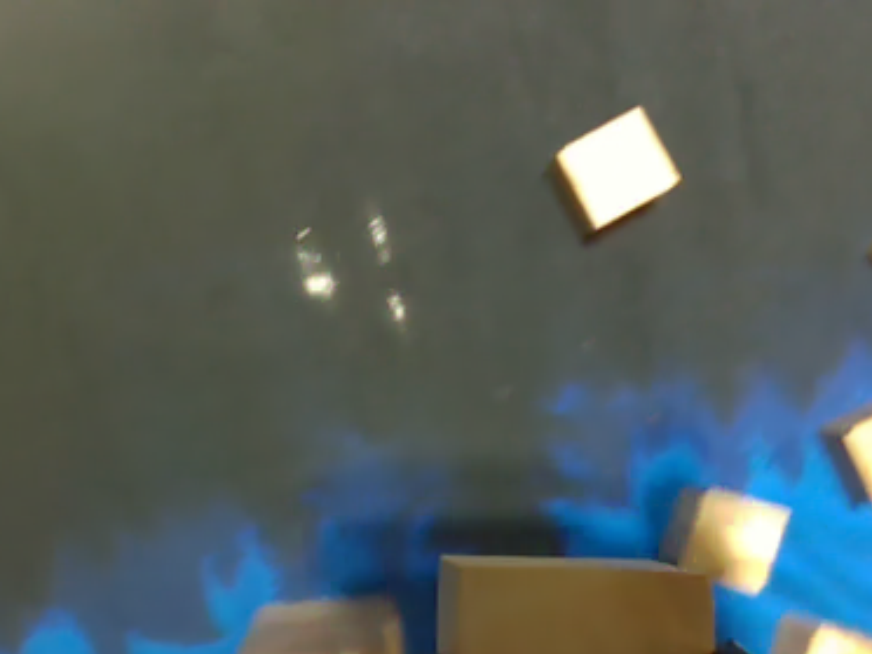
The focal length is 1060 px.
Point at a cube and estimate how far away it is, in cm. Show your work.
Pixel: (615, 162)
Edge pixels: (572, 193), (662, 143)
Size in pixels = √((662 − 572)² + (193 − 143)²) = 103 px
True size ≈ 3.5 cm
Distance = focal length × true size / size in pixels = 1060 × 3.5 / 103 = 36.0 cm
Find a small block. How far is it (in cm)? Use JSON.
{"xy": [723, 537], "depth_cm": 37.1}
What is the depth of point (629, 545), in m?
0.400
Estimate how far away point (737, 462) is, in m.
0.400
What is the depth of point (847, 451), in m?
0.379
